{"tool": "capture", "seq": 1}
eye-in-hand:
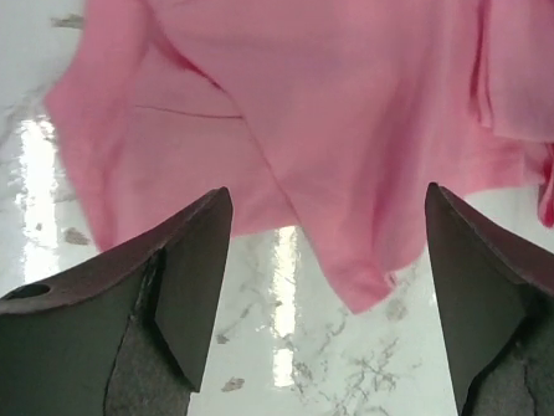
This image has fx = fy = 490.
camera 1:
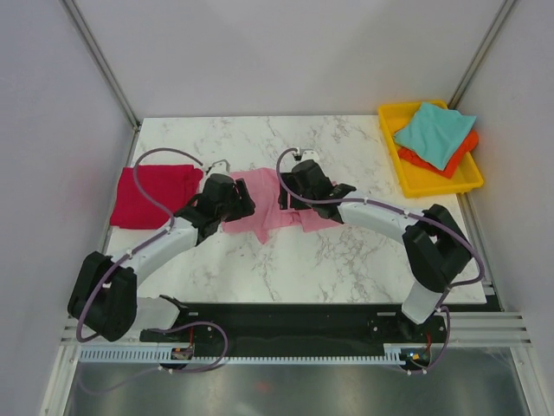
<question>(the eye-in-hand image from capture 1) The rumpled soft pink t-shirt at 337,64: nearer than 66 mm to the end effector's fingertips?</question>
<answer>No</answer>
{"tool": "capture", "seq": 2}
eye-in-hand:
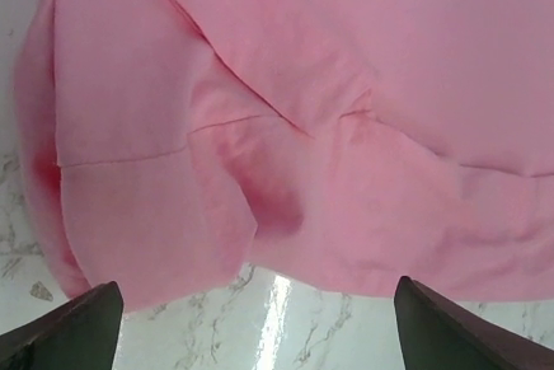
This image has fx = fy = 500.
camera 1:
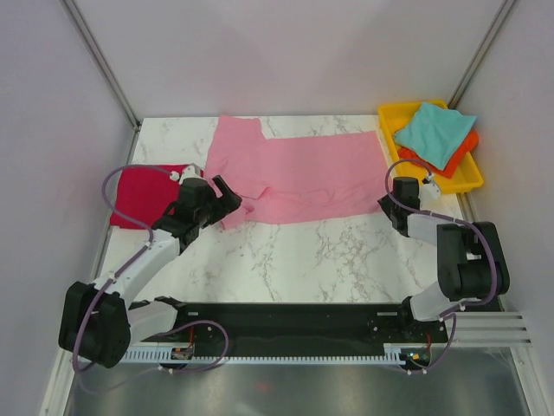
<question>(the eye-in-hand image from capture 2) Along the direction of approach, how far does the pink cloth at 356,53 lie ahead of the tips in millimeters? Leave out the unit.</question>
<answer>194</answer>
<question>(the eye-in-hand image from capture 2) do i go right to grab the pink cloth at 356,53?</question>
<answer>Yes</answer>
